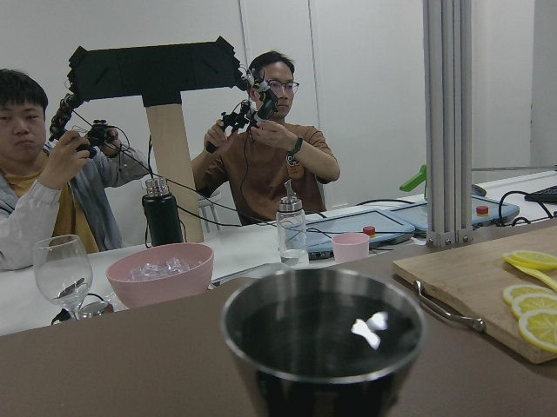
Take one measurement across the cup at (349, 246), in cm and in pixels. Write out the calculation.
Real size ≈ 6.7 cm
Endpoints: (333, 249), (368, 244)
Size in pixels = √((368 − 333)² + (249 − 244)²) = 35 px
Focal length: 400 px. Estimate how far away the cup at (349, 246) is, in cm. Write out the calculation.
Distance from the camera = focal length × real size ÷ size in pixels = 400 × 6.7 ÷ 35 = 76.6 cm
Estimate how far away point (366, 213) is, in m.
1.161
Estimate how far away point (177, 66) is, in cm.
105.8
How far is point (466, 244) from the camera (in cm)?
62.7
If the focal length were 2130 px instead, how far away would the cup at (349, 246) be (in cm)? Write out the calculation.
Distance from the camera = focal length × real size ÷ size in pixels = 2130 × 6.7 ÷ 35 = 407.7 cm
